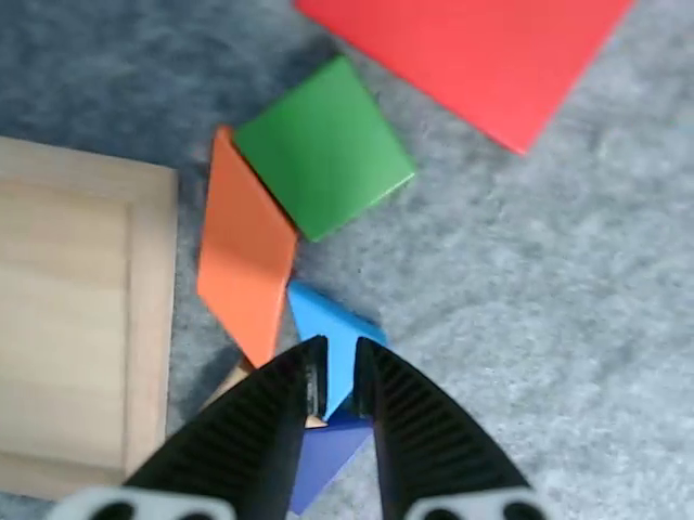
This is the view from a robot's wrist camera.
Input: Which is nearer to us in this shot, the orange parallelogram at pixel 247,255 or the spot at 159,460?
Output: The spot at 159,460
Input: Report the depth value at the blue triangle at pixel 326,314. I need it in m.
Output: 0.140 meters
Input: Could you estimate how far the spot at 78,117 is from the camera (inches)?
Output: 5.2 inches
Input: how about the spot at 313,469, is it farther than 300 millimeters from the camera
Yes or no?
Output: No
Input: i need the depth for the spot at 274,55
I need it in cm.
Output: 12.7 centimeters
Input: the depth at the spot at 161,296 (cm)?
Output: 14.1 centimeters
